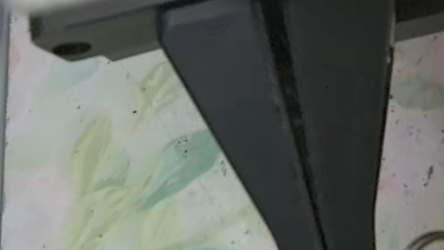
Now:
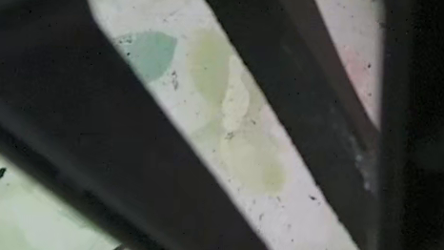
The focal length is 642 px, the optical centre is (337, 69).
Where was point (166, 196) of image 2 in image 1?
moved
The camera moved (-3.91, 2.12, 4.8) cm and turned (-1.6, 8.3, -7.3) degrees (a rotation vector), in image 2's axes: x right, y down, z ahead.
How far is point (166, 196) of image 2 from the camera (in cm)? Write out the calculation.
Match in image 1: it moved, so can't triangulate
Depth ≈ 6.6 cm
